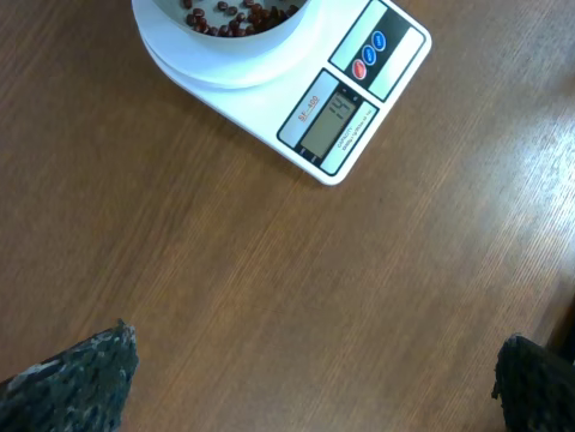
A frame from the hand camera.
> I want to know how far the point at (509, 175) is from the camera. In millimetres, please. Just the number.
314
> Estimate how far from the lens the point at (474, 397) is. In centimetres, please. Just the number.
30.3
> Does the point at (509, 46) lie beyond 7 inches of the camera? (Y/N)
Y
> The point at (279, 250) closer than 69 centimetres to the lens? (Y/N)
Y
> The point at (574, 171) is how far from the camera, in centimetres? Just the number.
31.2
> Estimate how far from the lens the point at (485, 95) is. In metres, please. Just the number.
0.320
